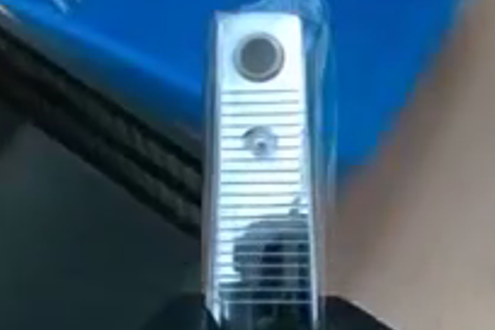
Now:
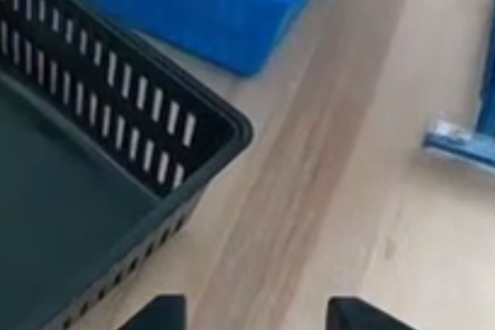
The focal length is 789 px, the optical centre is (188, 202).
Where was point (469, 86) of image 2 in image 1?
out of view
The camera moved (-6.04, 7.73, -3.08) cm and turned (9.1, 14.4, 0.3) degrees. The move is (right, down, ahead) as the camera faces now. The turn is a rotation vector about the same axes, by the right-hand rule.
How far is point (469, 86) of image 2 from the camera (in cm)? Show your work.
In image 1: out of view, so can't triangulate
Estimated depth ≈ 30.9 cm
